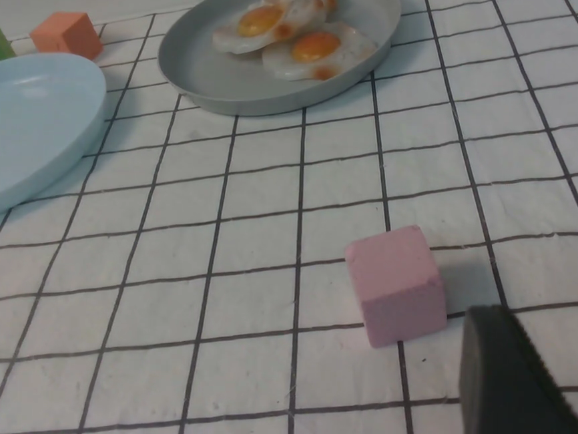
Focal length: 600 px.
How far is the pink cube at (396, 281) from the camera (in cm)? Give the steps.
Real span ≈ 4.7 cm
Edges: (383, 233), (413, 338)
Span in the image = sqrt((413 - 383)^2 + (338 - 233)^2) = 109 px
Distance = focal length * real span / span in the image = 600 * 4.7 / 109 = 25.9 cm
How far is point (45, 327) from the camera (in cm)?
31.5
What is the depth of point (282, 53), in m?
0.449
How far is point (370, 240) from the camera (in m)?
0.265
